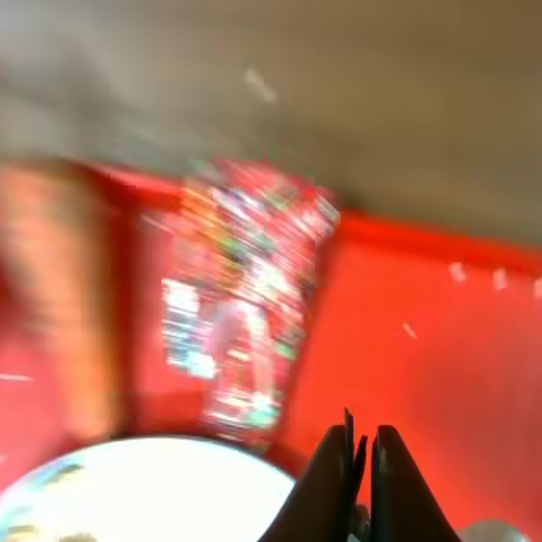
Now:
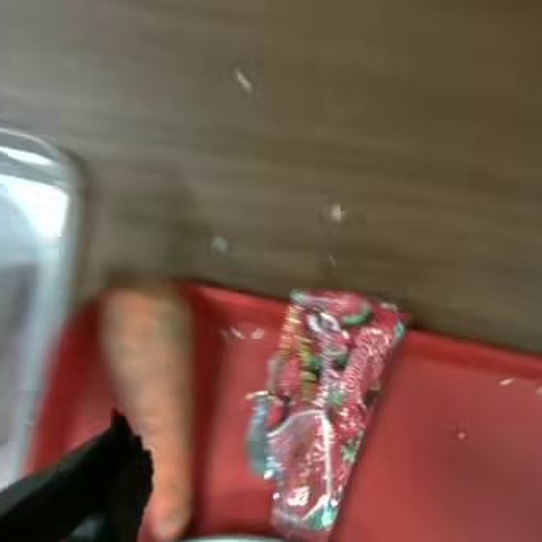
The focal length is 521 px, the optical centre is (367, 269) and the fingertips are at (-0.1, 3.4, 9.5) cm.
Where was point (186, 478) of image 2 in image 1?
[109, 376]
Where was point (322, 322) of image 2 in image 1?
[241, 202]
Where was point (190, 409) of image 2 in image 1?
[106, 302]
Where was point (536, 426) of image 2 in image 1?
[493, 318]
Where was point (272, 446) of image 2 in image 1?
[199, 342]
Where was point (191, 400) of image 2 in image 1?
[106, 293]
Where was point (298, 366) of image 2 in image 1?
[219, 254]
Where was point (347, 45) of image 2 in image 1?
out of view
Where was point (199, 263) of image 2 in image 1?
[108, 145]
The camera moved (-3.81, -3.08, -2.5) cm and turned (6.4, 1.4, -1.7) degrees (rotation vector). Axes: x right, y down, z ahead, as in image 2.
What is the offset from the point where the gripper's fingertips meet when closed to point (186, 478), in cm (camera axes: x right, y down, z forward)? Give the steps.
In image 1: (109, 376)
Lens distortion: small
Corrected for the turn = (109, 376) rotated by (-6.4, -1.4, 1.7) degrees = (81, 432)
Disparity in x = 81 - 186 = -105 px
Pixels from centre = 81 - 367 = -286 px
Depth = (focal length × move right - pixels from centre × move ahead) / disparity = (521 × (-3.81) - (-286) × (-2.5)) / (-105) = (-1985.01 - 715) / (-105) = -2700.01 / (-105) = 25.7 cm
Right of the camera = (x - centre x) × depth / focal length = (186 - 367) × 25.7 / 521 = -8.9 cm
Down from the camera = (y - centre y) × depth / focal length = (478 - 269) × 25.7 / 521 = 10.3 cm
Offset = (right, down, depth) - fingertips = (-8.9, 10.3, 25.7) - (-0.1, 3.4, 9.5) = (-8.8, 6.9, 16.2) cm
Would the fingertips close on that exact spot? no
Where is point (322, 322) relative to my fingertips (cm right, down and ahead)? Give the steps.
In image 1: (241, 202)
Lens distortion: small
Corrected for the turn = (241, 202) rotated by (-6.4, -1.4, 1.7) degrees = (230, 256)
Disparity in x = 230 - 322 = -92 px
Pixels from centre = 230 - 367 = -137 px
Depth = (focal length × move right - pixels from centre × move ahead) / disparity = (521 × (-3.81) - (-137) × (-2.5)) / (-92) = (-1985.01 - 342.5) / (-92) = -2327.51 / (-92) = 25.3 cm
Right of the camera = (x - centre x) × depth / focal length = (322 - 367) × 25.3 / 521 = -2.2 cm
Down from the camera = (y - centre y) × depth / focal length = (322 - 269) × 25.3 / 521 = 2.6 cm
Offset = (right, down, depth) - fingertips = (-2.2, 2.6, 25.3) - (-0.1, 3.4, 9.5) = (-2.1, -0.8, 15.8) cm
Would the fingertips close on that exact spot? no
